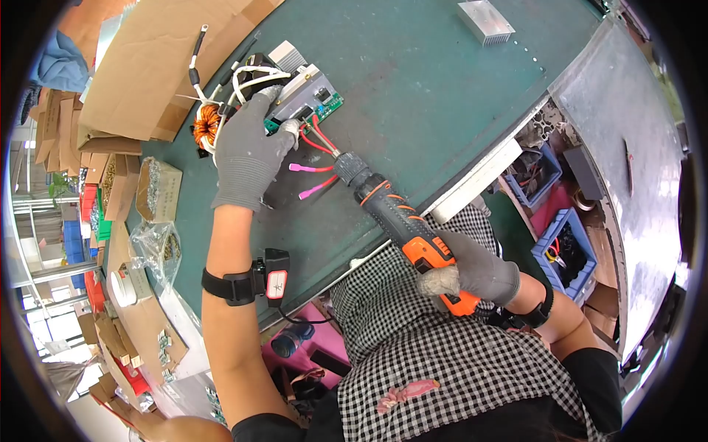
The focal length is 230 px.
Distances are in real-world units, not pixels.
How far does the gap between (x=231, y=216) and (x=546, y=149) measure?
0.819 metres

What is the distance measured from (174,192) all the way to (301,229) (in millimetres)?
280

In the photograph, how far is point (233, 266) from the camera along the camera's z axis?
20.0 centimetres

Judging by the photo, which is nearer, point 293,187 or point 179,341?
point 293,187

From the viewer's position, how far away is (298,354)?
30.17 inches

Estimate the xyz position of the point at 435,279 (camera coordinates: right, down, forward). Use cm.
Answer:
(7.8, 6.2, 19.2)

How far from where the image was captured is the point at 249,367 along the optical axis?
0.654ft

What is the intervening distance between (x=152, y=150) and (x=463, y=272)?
658mm

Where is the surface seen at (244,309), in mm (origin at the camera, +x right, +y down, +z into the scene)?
(-116, 108, 213)

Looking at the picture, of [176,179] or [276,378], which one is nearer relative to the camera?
[176,179]

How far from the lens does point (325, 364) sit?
73.1 cm

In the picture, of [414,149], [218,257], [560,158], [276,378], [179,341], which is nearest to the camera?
[218,257]

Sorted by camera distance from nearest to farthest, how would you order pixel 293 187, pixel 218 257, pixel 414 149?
pixel 218 257
pixel 414 149
pixel 293 187

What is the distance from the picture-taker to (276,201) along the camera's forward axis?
301mm

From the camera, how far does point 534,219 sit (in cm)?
55.8

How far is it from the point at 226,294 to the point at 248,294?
0.026 metres

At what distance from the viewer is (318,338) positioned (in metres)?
0.739

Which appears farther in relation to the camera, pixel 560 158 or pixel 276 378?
pixel 276 378

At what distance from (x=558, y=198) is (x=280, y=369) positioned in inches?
49.02

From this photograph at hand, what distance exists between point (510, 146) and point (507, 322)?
9.85 inches

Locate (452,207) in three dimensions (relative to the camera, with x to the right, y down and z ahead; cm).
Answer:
(14.2, -0.7, 29.4)

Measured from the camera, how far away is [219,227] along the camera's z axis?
7.80 inches

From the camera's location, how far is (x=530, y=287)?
189mm
